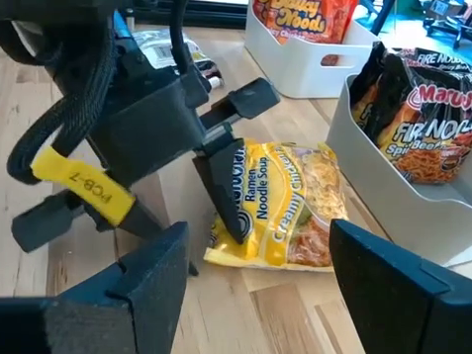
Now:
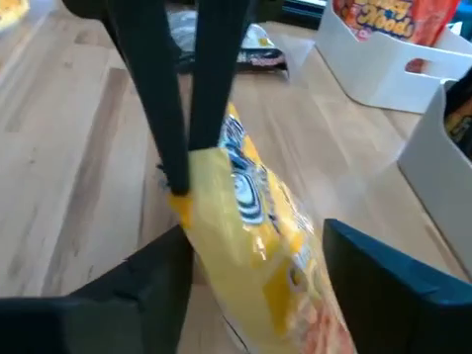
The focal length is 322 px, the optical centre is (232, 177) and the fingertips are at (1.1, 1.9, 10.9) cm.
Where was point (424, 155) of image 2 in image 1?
[342, 139]
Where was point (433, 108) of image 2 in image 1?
[343, 100]
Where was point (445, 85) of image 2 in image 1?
[348, 81]
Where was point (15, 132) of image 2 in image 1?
out of view
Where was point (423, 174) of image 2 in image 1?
[343, 155]
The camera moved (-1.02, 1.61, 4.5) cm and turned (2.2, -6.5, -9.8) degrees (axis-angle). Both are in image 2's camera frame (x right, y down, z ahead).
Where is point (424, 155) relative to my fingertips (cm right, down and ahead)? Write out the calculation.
Same point in image 1: (342, 139)
Lens distortion: small
Without the rotation = (342, 139) rotated by (-2.2, 6.5, 9.8) degrees = (388, 173)
Parallax in x = 388 - 424 = -36 px
Pixels from centre = 388 - 232 = 156 px
Depth = (focal length * move right - pixels from centre * move ahead) / parallax = (322 * (-1.02) - 156 * 4.5) / (-36) = (-328.44 - 702) / (-36) = -1030.44 / (-36) = 28.6 cm
Right of the camera ~ 17.3 cm
Down from the camera ~ -1.9 cm
Offset = (right, down, depth) - fingertips = (17.3, -1.9, 28.6) - (1.1, 1.9, 10.9) = (16.2, -3.8, 17.7) cm
Between the fingers? no
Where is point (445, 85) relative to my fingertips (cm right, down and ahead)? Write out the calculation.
Same point in image 1: (348, 81)
Lens distortion: small
Without the rotation = (348, 81) rotated by (-2.2, 6.5, 9.8) degrees = (404, 115)
Parallax in x = 404 - 445 = -41 px
Pixels from centre = 404 - 232 = 172 px
Depth = (focal length * move right - pixels from centre * move ahead) / parallax = (322 * (-1.02) - 172 * 4.5) / (-41) = (-328.44 - 774) / (-41) = -1102.44 / (-41) = 26.9 cm
Right of the camera ~ 18.1 cm
Down from the camera ~ -7.7 cm
Offset = (right, down, depth) - fingertips = (18.1, -7.7, 26.9) - (1.1, 1.9, 10.9) = (17.0, -9.6, 16.0) cm
Between the fingers? no
